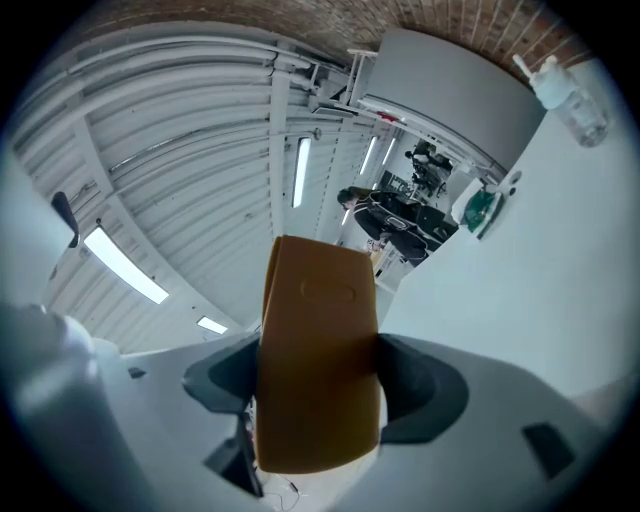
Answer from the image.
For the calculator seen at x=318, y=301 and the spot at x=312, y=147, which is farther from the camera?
The spot at x=312, y=147.
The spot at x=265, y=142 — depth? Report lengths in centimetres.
172.9 cm.
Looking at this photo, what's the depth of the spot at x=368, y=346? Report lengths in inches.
3.8 in.
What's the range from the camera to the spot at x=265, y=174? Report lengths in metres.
2.122 m.
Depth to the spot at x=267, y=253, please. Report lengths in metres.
3.574 m.
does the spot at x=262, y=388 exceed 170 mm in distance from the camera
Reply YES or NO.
NO.
